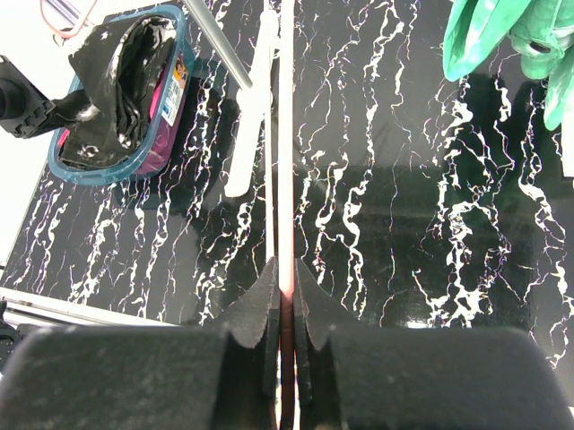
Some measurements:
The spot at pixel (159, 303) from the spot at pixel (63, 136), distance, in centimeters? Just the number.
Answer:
36.9
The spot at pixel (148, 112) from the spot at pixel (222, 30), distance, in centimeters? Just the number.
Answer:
26.9
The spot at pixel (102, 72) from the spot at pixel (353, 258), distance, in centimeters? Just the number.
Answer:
50.0
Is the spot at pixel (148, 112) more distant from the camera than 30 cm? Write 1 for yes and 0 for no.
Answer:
1
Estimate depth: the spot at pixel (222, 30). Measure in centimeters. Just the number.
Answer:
71.7
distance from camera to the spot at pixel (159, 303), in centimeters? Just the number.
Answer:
55.9
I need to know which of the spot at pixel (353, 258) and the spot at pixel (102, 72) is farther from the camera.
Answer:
spot at pixel (102, 72)
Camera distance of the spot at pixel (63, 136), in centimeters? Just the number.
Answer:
64.7
